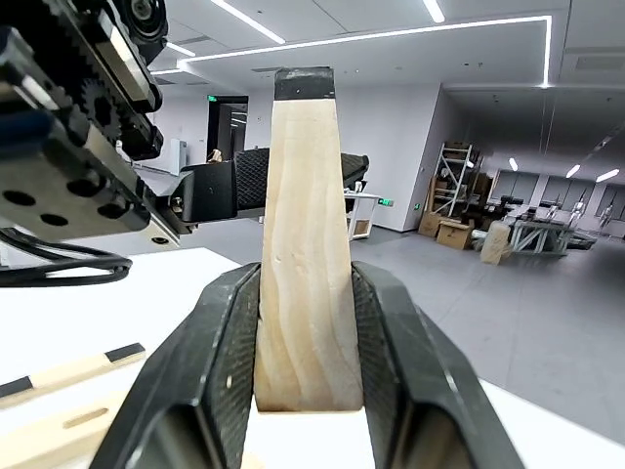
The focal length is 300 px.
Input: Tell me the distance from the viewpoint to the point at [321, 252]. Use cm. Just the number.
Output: 9.9
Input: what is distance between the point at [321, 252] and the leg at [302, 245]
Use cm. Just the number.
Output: 0.7
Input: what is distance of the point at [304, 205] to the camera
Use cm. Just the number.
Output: 10.9
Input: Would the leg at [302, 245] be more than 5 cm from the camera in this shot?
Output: Yes.
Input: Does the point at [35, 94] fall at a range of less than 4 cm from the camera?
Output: No.
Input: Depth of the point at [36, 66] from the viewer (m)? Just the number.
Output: 0.065
